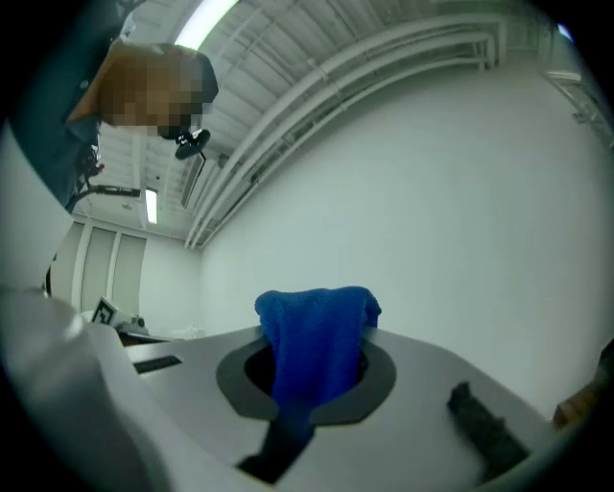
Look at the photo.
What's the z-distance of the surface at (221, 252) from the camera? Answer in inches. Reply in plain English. The camera is separated from the surface at (221, 252) by 92.2in.
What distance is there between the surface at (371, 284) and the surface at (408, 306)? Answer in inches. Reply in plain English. The vector from the surface at (371, 284) to the surface at (408, 306) has a length of 8.5in.
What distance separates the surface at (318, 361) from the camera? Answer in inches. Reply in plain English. The surface at (318, 361) lies at roughly 2.5in from the camera.
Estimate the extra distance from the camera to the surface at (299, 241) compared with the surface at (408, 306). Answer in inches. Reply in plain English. Behind the surface at (408, 306), at a greater camera distance, sits the surface at (299, 241), by 22.1in.
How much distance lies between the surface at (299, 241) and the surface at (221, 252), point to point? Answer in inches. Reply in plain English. Straight-line distance, the surface at (299, 241) to the surface at (221, 252): 75.6in.
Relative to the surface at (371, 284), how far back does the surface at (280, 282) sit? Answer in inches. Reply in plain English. From the viewpoint, the surface at (280, 282) is farther than the surface at (371, 284) by approximately 18.4in.
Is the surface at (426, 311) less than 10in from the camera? No.
